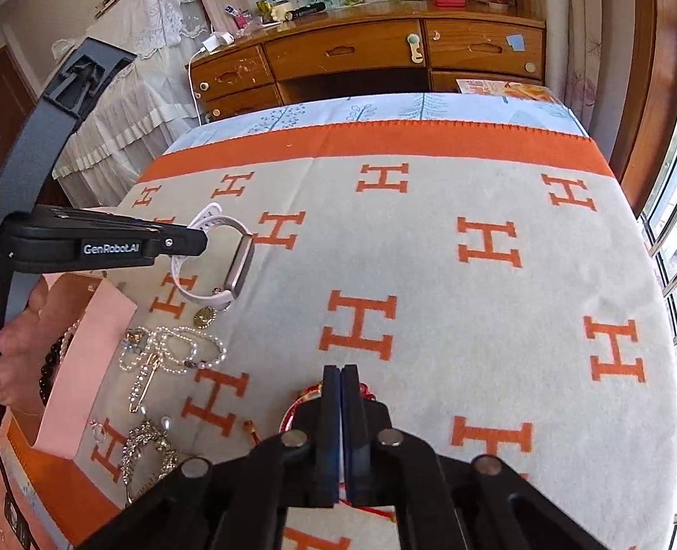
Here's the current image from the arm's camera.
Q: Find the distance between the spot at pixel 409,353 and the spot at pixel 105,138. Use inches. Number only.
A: 66.0
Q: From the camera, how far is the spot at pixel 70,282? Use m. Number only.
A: 0.268
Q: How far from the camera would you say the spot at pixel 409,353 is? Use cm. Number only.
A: 18.0
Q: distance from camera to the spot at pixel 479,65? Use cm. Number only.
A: 67.2
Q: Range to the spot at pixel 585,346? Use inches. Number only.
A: 5.9
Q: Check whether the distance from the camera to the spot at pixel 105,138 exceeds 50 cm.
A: Yes
